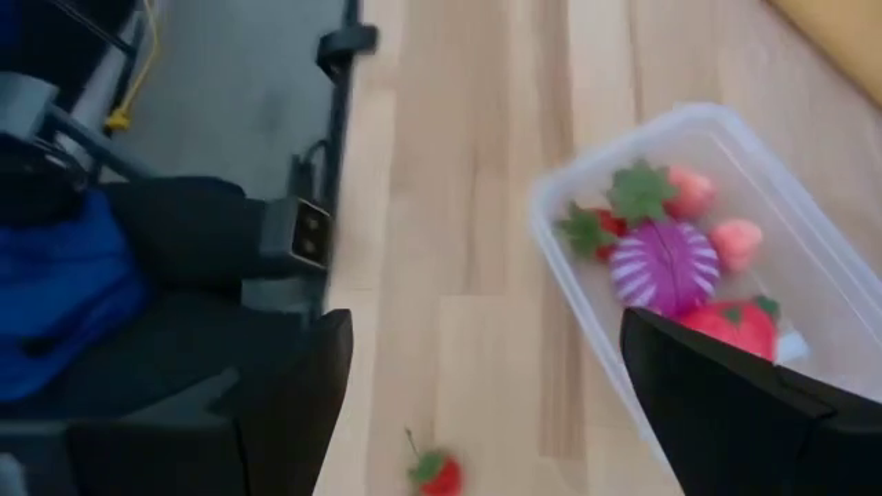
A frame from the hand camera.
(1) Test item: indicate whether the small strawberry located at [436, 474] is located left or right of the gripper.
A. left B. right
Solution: A.
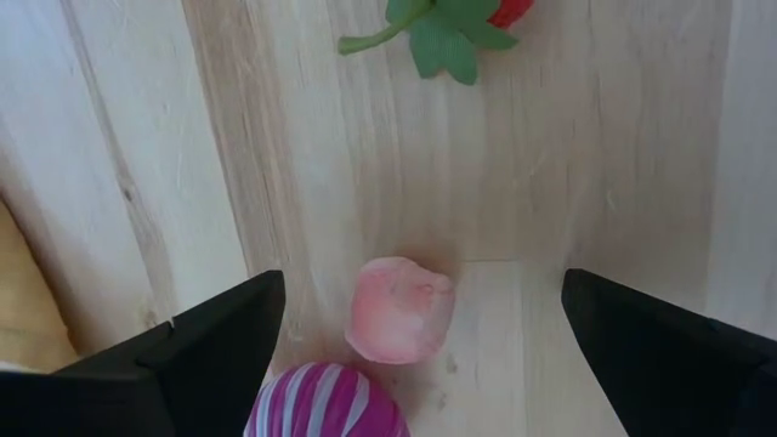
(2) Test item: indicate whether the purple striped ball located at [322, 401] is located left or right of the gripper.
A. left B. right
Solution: A.
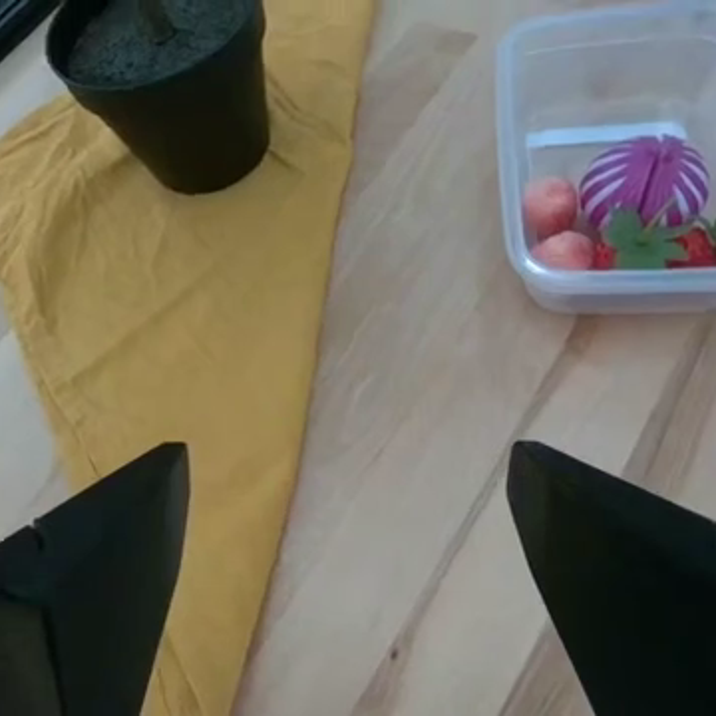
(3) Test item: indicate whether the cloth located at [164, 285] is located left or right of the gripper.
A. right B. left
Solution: B.
